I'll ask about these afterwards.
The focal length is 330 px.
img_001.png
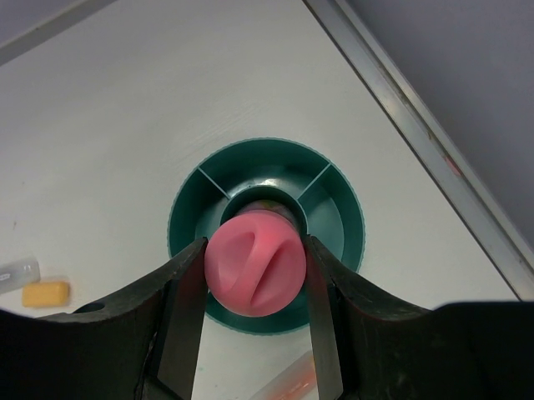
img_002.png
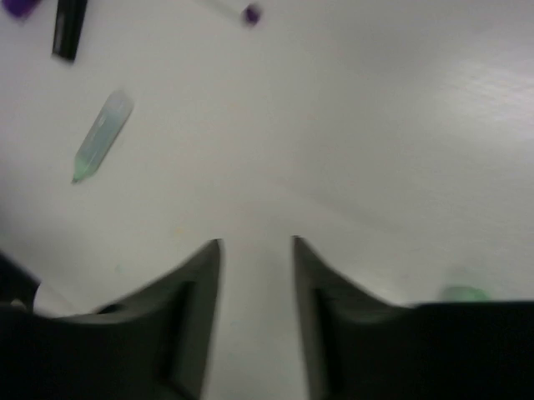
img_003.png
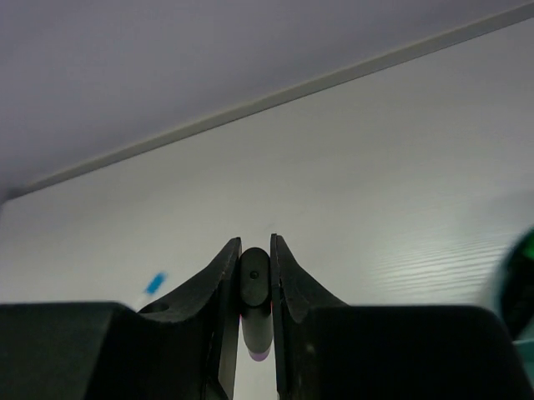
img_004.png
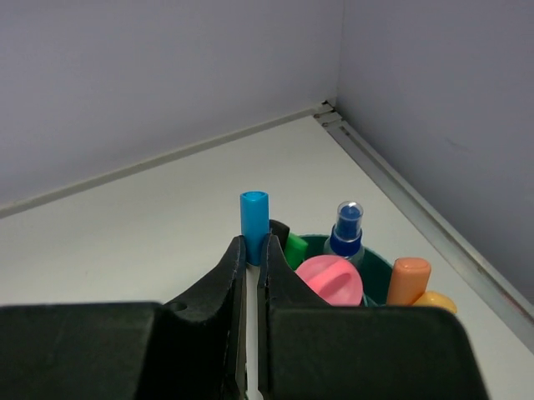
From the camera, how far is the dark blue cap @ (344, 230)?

From where the picture was taken, the dark blue cap @ (344, 230) is about 9.0 inches away.

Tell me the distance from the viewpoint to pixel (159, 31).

The camera is separated from pixel (159, 31) by 16.4 inches.

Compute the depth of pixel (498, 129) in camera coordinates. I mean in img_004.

The distance from the camera to pixel (498, 129) is 13.0 inches.

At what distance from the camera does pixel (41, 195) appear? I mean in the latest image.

Pixel (41, 195) appears at a camera distance of 19.2 inches.

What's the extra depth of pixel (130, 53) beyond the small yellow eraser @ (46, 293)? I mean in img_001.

The range offset of pixel (130, 53) beyond the small yellow eraser @ (46, 293) is 2.4 inches.

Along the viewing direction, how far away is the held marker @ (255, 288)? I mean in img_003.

The estimated depth of the held marker @ (255, 288) from the camera is 4.3 inches.

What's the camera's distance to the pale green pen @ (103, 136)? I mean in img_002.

The depth of the pale green pen @ (103, 136) is 12.1 inches.

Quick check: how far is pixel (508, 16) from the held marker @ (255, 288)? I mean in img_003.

distance from pixel (508, 16) to the held marker @ (255, 288) is roughly 19.5 inches

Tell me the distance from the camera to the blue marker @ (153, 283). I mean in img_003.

Seen from the camera, the blue marker @ (153, 283) lies at a depth of 18.1 inches.

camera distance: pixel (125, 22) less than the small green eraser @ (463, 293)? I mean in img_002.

Nope

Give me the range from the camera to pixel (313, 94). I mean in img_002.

Seen from the camera, pixel (313, 94) lies at a depth of 8.9 inches.

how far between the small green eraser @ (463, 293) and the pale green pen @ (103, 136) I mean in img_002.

The real-world distance between the small green eraser @ (463, 293) and the pale green pen @ (103, 136) is approximately 12.5 inches.

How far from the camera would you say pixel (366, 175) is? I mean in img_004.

Looking through the camera, pixel (366, 175) is about 18.2 inches away.

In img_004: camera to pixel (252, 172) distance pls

The camera is separated from pixel (252, 172) by 18.9 inches.

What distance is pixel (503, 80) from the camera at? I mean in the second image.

Looking through the camera, pixel (503, 80) is about 7.2 inches away.

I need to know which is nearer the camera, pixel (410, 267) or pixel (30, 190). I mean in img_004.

Measured from the camera, the closer of pixel (410, 267) and pixel (30, 190) is pixel (410, 267).

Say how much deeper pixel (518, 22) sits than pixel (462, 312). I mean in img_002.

Along the optical axis, pixel (518, 22) lies beyond pixel (462, 312) by 5.7 inches.

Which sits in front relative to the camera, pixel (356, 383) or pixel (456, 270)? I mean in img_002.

Between pixel (356, 383) and pixel (456, 270), the one more in the foreground is pixel (356, 383).

